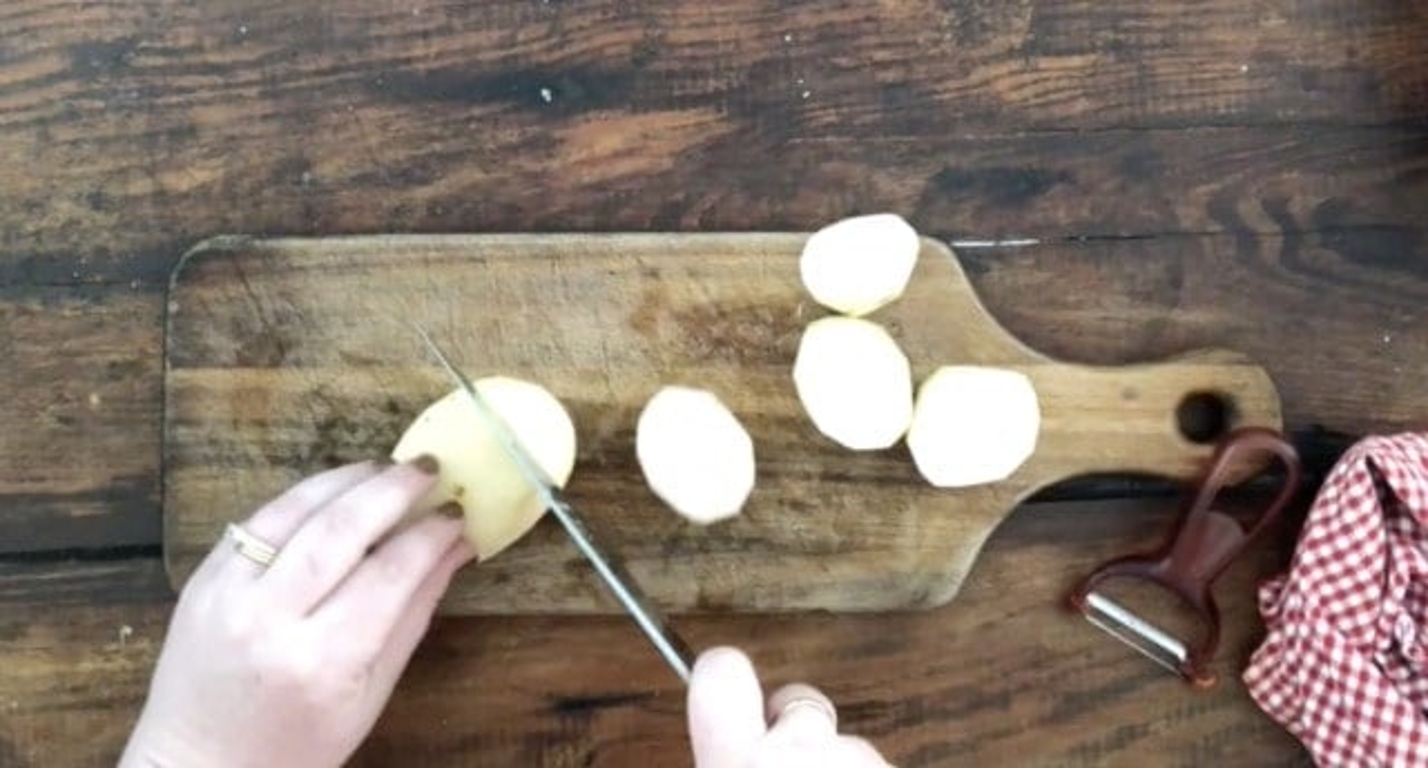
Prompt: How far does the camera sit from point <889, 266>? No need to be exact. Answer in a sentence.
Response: It's roughly 994 mm from the lens.

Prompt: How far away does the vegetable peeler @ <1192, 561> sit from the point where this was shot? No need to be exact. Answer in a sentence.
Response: That's 1018 mm.

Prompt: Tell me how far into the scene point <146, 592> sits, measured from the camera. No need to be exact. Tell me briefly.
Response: 1023 mm, roughly.

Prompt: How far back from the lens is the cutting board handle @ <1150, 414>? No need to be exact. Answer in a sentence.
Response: It's 1018 mm away.

